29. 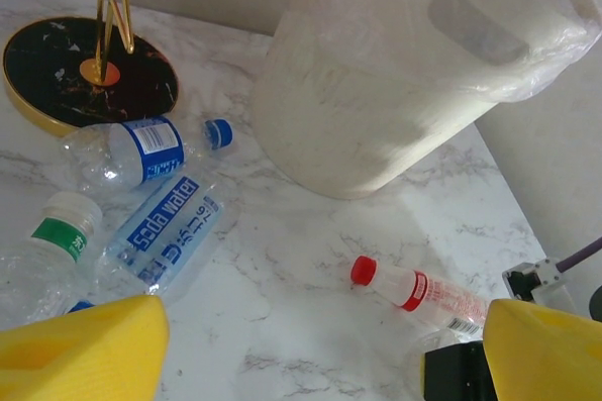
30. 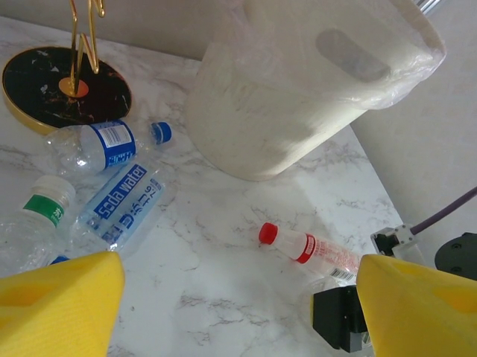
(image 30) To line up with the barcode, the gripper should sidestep left.
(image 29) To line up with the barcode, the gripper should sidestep left.
